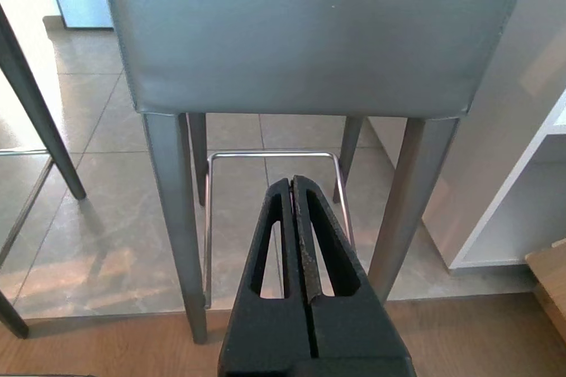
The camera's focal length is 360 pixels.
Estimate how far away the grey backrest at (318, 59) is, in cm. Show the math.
Actual span ~ 38.1 cm
Edge pixels: (123, 59), (489, 59)
Span in the image = 489 - 123 = 366 px
Depth = focal length * actual span / span in the image = 360 * 38.1 / 366 = 37.5 cm
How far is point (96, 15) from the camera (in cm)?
197.0
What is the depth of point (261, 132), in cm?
136.9
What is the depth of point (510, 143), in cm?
60.8
